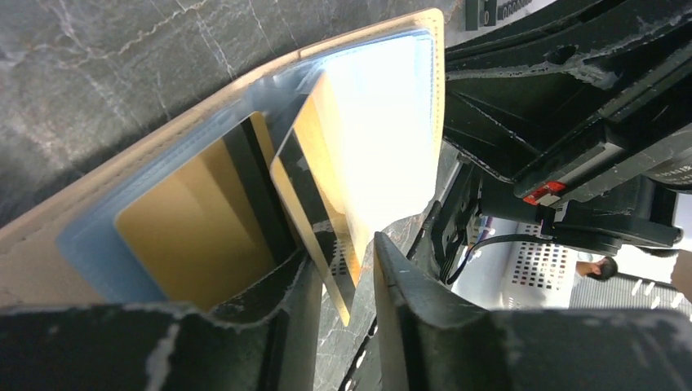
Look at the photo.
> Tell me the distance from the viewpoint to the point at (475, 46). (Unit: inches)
5.9 inches
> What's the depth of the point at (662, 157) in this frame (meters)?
0.124 meters
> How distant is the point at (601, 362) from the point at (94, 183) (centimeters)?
9.7 centimeters
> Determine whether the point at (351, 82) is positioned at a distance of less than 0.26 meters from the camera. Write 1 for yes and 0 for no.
1
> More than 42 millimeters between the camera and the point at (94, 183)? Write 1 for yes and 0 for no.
1
